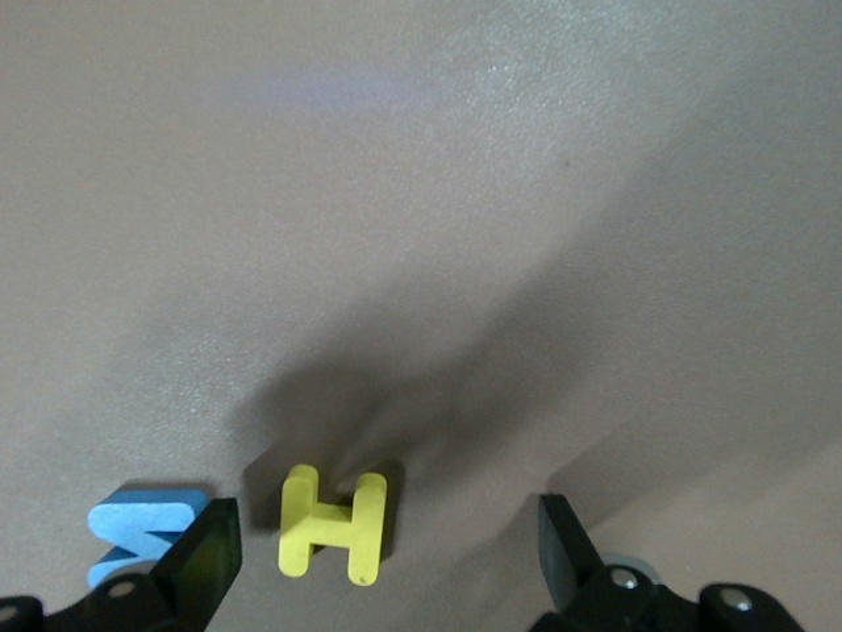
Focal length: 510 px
the blue a-like letter seen at <141, 520> camera range: 6 inches
side shift to align with the blue a-like letter seen at <141, 520>: 3 inches left
